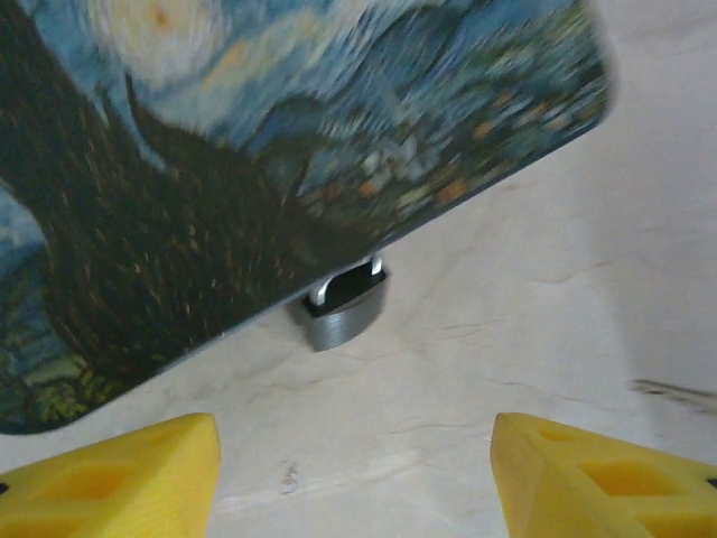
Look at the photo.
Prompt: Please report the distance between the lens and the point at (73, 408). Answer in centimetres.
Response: 7.7 cm.

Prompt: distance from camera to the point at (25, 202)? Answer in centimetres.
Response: 7.5 cm.

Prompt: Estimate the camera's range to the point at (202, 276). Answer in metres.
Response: 0.085 m.

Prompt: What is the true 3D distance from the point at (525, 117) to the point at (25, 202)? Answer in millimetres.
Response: 113 mm.

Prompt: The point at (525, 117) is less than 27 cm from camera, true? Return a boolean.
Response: True

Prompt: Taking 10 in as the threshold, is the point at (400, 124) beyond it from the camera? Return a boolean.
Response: False

